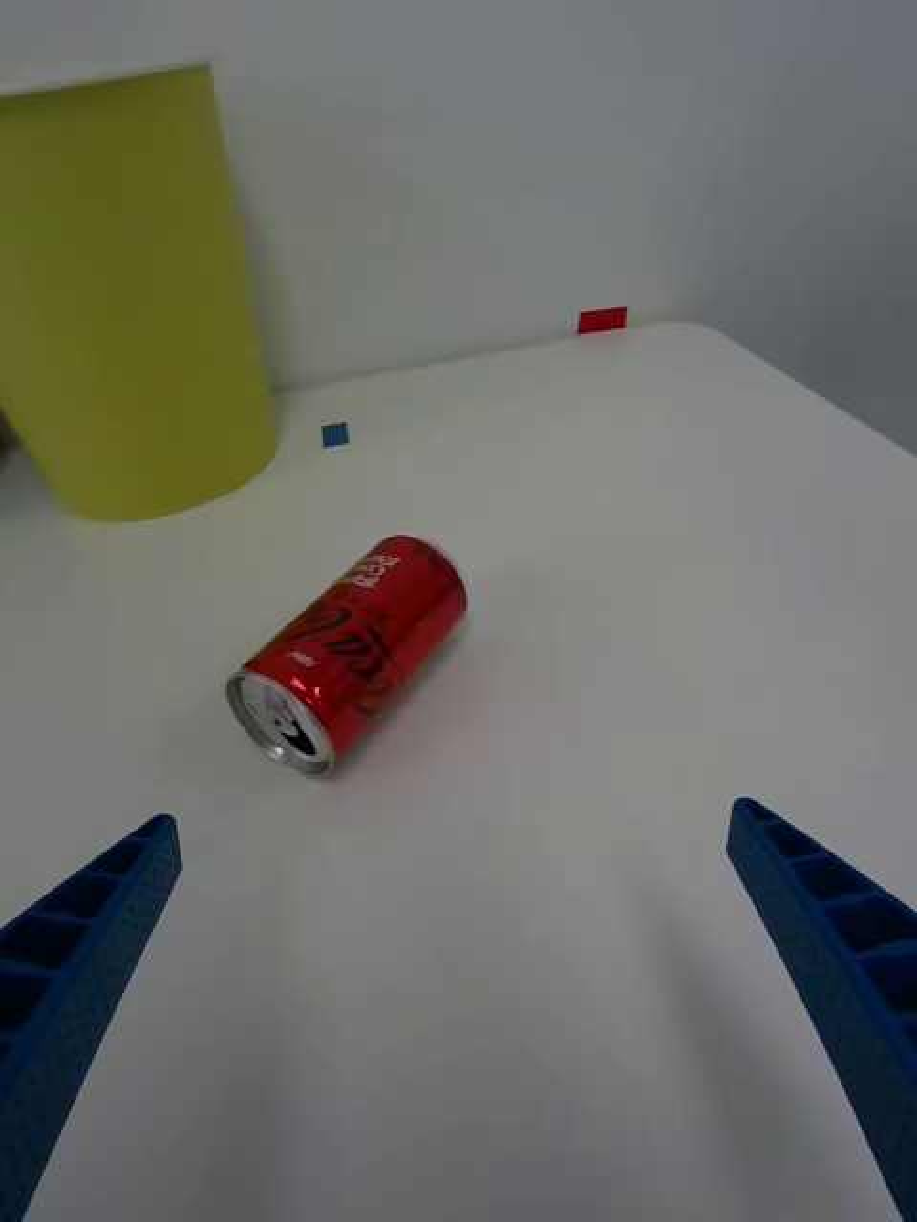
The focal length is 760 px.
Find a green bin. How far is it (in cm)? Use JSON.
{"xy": [125, 287], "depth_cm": 39.2}
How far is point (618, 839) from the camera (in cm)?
26.1
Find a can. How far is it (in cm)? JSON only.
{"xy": [350, 652], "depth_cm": 28.7}
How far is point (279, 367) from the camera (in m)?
0.621
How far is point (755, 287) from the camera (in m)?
0.661
